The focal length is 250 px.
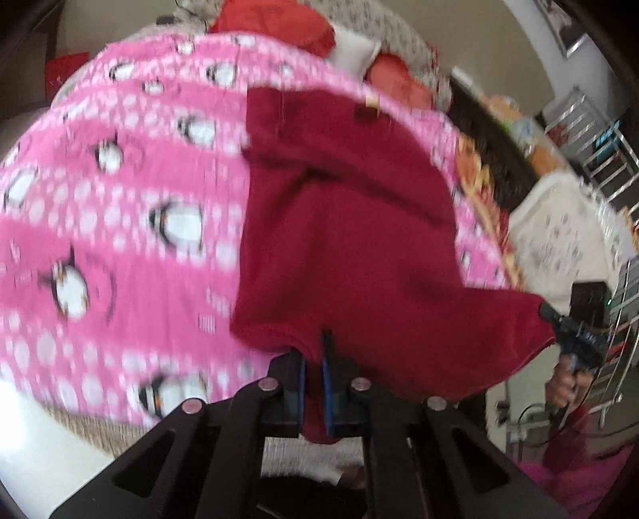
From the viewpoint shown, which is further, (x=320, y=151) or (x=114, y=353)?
(x=320, y=151)

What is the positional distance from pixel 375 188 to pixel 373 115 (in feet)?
0.568

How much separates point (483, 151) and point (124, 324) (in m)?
1.504

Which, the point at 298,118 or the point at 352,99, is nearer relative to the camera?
the point at 298,118

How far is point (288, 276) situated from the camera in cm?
19.1

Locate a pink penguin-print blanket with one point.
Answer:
(119, 239)

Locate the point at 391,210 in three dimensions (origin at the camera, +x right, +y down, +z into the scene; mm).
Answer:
(110, -83, 305)

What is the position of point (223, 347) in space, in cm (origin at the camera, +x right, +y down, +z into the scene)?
(-6.4, 5.6, 17.0)

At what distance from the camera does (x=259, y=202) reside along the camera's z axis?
8.68 inches

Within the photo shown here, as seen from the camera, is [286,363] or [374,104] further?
[374,104]

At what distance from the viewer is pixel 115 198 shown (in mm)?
160

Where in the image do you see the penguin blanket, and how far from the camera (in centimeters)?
(119, 208), 16.0 centimeters

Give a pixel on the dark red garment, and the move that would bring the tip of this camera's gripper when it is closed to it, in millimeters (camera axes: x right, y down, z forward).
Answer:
(352,248), offset (44, -60, 114)

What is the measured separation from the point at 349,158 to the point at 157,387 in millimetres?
318

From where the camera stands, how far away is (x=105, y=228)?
14.9 centimetres

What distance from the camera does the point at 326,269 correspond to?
0.219 meters

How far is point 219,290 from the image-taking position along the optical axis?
0.186 meters

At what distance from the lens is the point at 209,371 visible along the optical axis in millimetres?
157

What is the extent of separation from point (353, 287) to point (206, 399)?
6.02 inches

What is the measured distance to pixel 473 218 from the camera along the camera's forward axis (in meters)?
0.544
